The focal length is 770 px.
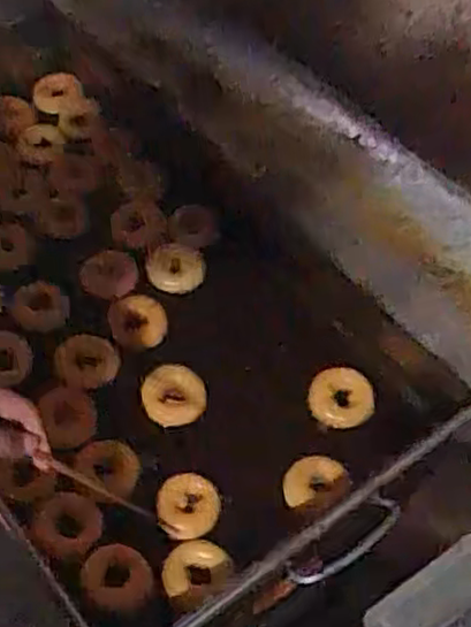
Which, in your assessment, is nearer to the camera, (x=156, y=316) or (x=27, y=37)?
(x=156, y=316)

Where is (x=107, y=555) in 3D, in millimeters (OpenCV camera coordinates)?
(-134, 255, 781)

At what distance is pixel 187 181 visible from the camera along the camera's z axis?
105.2 cm

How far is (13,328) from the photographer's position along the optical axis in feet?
3.098

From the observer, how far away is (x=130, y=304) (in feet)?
3.155

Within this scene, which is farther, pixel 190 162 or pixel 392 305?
pixel 190 162

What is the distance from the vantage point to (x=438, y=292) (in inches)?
34.74

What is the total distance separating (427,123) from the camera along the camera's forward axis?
34.34 inches

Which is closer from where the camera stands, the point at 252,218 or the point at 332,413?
the point at 332,413

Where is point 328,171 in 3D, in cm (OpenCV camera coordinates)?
(10.8, -16.5, 95.6)

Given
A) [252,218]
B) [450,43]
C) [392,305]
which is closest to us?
[450,43]

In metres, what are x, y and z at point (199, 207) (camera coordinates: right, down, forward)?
(-0.049, -0.139, 1.045)

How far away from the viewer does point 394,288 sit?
35.87 inches

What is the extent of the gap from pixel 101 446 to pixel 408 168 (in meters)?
0.456

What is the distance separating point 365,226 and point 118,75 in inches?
15.95

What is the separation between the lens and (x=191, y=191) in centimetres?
104.9

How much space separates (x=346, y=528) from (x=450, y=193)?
1.248 feet

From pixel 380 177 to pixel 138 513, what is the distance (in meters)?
0.465

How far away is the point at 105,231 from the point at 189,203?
12.2cm

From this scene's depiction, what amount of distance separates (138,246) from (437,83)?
39.6 centimetres

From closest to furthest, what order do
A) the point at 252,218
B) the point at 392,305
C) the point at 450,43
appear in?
the point at 450,43 < the point at 392,305 < the point at 252,218

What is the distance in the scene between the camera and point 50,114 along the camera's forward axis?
1114 mm

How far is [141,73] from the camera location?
41.09 inches
